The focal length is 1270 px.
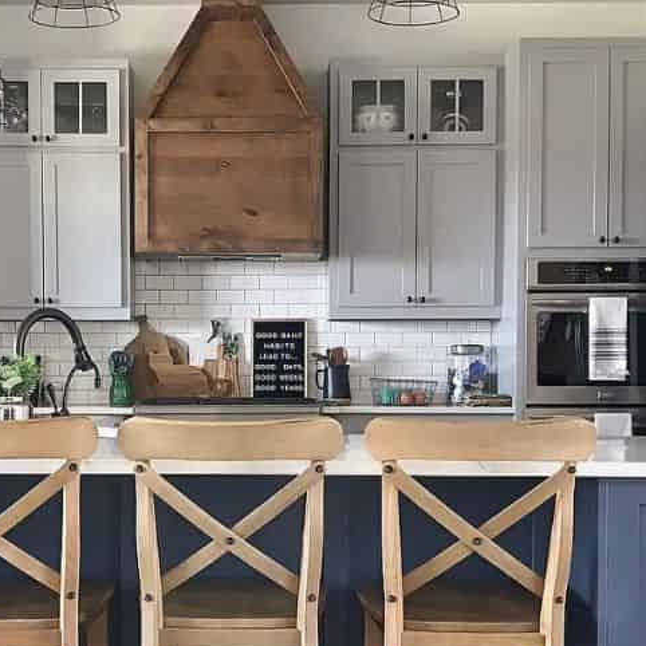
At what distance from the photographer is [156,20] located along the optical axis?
6488 mm

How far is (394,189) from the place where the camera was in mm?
6194

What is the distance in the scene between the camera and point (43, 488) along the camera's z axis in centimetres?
248

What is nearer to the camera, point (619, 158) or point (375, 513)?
point (375, 513)

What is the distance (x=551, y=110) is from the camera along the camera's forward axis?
6.03 meters

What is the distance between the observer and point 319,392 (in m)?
6.41

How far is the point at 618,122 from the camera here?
605 centimetres

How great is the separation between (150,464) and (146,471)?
2 centimetres

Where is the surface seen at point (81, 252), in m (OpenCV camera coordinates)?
(-1.16, -0.34, 6.11)

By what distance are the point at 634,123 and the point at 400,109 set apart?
1.08 meters

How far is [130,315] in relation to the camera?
6.23 meters

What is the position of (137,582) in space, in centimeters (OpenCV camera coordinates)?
(-44, 62, 298)

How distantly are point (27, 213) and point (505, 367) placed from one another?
96.3 inches

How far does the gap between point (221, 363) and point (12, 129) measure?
1.52 metres

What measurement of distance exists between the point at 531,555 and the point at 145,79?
13.4 feet

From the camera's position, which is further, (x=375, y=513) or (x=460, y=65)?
(x=460, y=65)

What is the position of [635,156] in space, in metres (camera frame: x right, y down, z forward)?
(1.43, -0.76, 6.04)

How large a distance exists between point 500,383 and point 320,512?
158 inches

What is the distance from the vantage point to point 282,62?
595cm

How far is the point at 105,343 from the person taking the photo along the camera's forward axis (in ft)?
21.1

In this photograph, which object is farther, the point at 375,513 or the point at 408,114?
the point at 408,114
